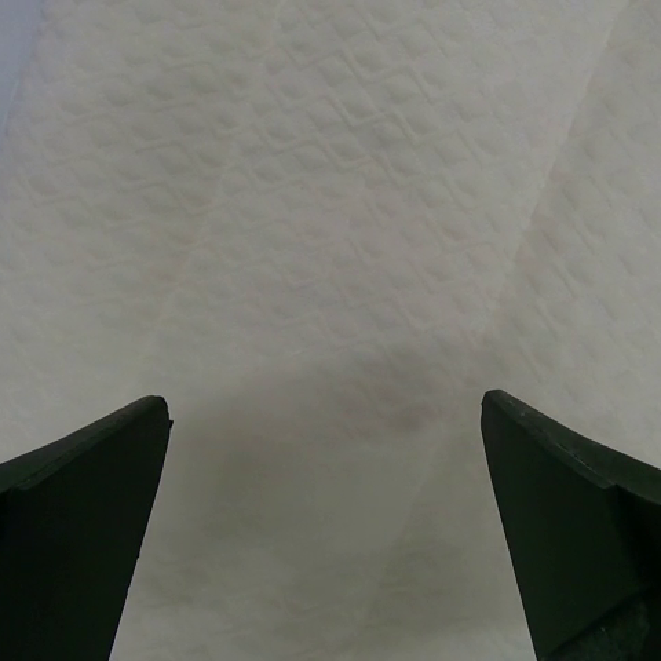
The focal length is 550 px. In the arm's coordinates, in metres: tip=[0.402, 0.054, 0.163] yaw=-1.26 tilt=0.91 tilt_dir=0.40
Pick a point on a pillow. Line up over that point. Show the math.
Pillow: pixel (314, 207)
Going straight down, the gripper lands at: (348, 386)
Offset right in the picture: about -0.012 m
Offset up in the picture: about 0.068 m
Picture right, in the arm's axes = (cos(yaw), sin(yaw)) = (cos(-1.26), sin(-1.26)) = (0.306, -0.952)
Picture up, in the arm's axes = (-sin(yaw), cos(yaw)) = (0.952, 0.306)
Move = offset right * picture right + offset up * picture up = -0.012 * (0.306, -0.952) + 0.068 * (0.952, 0.306) = (0.061, 0.032) m
New position = tip + move = (0.402, 0.054) + (0.061, 0.032) = (0.463, 0.086) m
Distance to move = sqrt(0.061^2 + 0.032^2) = 0.069 m
Lined up already (within 0.02 m)? 0.069 >= 0.02, so no
